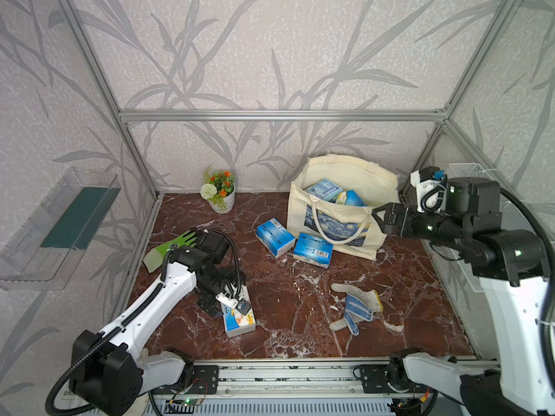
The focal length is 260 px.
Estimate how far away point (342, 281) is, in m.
0.950
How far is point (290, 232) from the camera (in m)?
1.033
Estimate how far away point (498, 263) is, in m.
0.367
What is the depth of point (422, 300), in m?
0.904
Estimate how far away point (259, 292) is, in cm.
92.5
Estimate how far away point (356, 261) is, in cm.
100.5
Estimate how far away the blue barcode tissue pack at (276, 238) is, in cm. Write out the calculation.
Endpoints: (261, 223), (290, 252)
Physical size ≈ 15.5 cm
Size in the image = sqrt((290 - 261)^2 + (252 - 223)^2) = 41 px
Depth = focal length * physical size / size in the image = 260 * 15.5 / 41 = 98.3 cm
